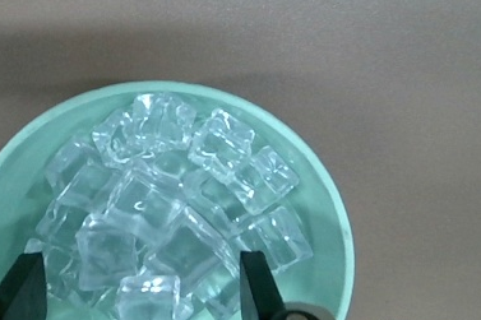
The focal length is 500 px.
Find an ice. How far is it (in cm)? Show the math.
Pixel: (147, 305)
Edge pixels: (119, 318), (177, 318)
Apparent size = 177 - 119 = 58 px
Actual size ≈ 2.2 cm
Distance from the camera = focal length × actual size / apparent size = 500 × 2.2 / 58 = 19.0 cm
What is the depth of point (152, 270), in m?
0.193
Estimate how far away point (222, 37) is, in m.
0.207
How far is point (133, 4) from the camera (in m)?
0.204
